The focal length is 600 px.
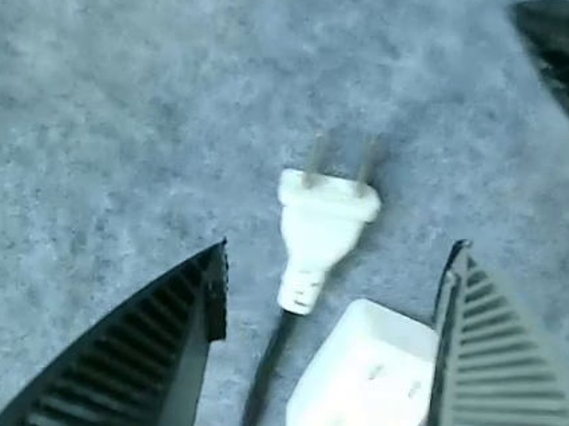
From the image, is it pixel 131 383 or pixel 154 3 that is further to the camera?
pixel 154 3

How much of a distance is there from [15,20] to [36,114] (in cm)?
2.2

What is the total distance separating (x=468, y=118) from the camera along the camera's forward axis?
144mm

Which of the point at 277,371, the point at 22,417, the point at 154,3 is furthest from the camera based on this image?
the point at 277,371

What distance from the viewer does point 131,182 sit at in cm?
15.1

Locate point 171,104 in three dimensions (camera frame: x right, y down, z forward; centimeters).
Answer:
(-2.7, -2.6, 14.3)

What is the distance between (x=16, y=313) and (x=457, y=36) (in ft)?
0.448

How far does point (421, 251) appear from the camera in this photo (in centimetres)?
15.9

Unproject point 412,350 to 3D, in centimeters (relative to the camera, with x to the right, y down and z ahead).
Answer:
(3.2, 3.5, 15.4)

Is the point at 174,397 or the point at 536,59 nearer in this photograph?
the point at 174,397

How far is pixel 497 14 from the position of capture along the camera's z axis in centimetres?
13.5

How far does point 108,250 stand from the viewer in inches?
6.29

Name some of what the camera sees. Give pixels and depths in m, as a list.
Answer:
- white outlet socket (362, 387): 0.158 m
- white two-prong plug (326, 221): 0.149 m

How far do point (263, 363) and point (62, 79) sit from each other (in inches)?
3.73

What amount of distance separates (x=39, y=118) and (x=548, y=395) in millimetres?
122

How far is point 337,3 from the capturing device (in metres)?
0.133

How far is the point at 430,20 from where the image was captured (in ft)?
0.443

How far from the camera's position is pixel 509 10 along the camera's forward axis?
134 millimetres
